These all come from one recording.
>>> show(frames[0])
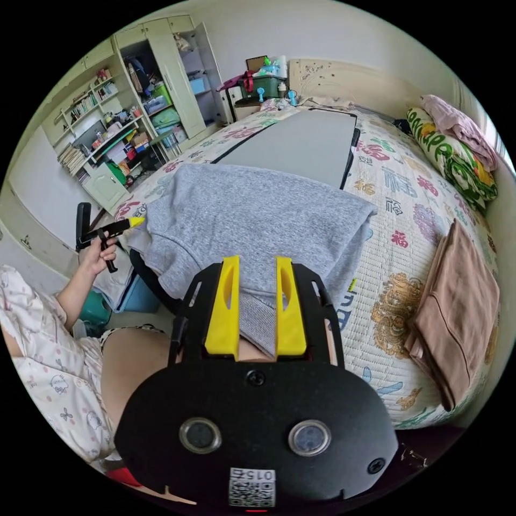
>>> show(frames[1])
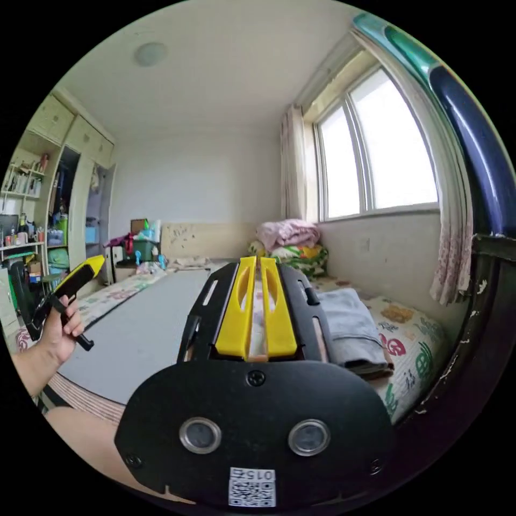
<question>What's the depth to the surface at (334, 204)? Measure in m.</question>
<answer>1.875</answer>
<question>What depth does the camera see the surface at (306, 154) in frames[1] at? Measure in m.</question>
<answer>1.929</answer>
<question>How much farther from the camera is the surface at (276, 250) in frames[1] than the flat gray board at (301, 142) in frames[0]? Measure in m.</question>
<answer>0.835</answer>
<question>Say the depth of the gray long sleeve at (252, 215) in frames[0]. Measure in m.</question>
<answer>0.404</answer>
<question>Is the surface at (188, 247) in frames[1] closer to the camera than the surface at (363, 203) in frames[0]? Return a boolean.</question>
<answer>false</answer>
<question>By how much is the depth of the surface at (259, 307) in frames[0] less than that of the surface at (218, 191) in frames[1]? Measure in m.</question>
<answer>2.509</answer>
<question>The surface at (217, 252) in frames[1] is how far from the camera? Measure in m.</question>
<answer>3.085</answer>
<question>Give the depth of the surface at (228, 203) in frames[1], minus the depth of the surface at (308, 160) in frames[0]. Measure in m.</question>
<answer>2.352</answer>
